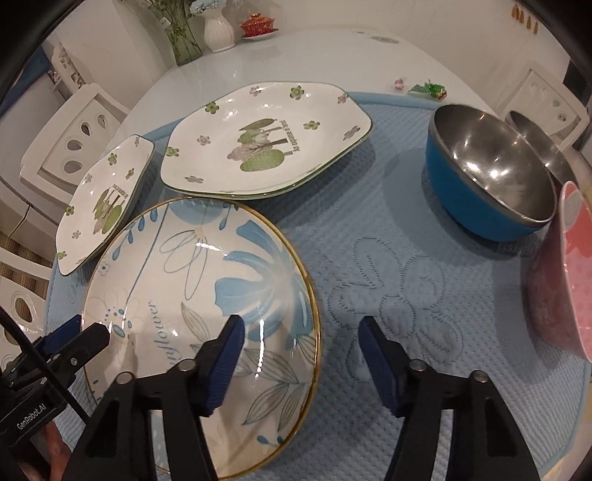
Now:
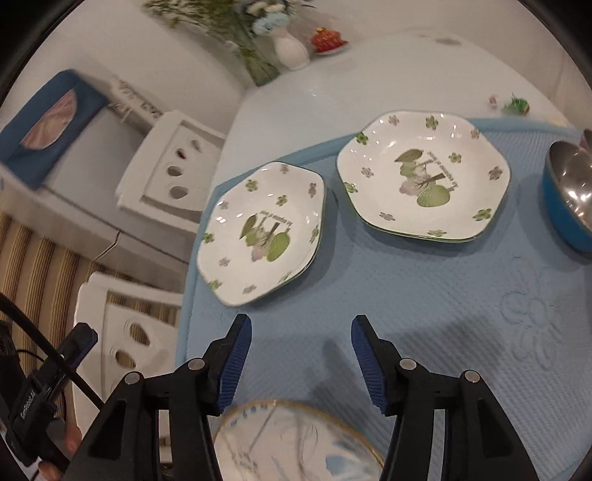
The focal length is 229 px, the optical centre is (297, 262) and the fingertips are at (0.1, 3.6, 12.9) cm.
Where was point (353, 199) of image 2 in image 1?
[164, 162]
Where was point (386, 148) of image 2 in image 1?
[236, 118]
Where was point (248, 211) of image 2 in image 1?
[104, 185]
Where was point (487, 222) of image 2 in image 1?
[305, 178]
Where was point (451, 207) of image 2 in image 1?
[278, 170]
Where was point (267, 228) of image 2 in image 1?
[111, 201]
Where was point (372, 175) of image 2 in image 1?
[208, 143]
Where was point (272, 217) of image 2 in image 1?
[118, 190]
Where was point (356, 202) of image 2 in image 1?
[165, 164]
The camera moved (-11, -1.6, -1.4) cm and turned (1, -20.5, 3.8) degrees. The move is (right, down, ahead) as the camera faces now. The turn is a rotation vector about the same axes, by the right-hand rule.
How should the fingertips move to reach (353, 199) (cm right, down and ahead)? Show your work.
Same point in image 1: (164, 162)
Lens distortion: too large to triangulate
Depth by eye: about 21.2 cm
Right of the camera: about 5.4 cm
Down from the camera: about -6.1 cm
From the fingertips = (right, down, depth) - fingertips = (5.4, -6.1, 21.2) - (0.1, 3.6, 12.9) = (5.3, -9.7, 8.3) cm
Between the fingers? no
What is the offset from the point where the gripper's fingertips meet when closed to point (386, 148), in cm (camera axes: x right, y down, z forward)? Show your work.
Same point in image 1: (236, 118)
Lens distortion: too large to triangulate
Depth by eye: about 24.3 cm
Right of the camera: about 11.0 cm
Down from the camera: about -14.1 cm
From the fingertips = (right, down, depth) - fingertips = (11.0, -14.1, 24.3) - (0.1, 3.6, 12.9) = (10.9, -17.7, 11.4) cm
Between the fingers? no
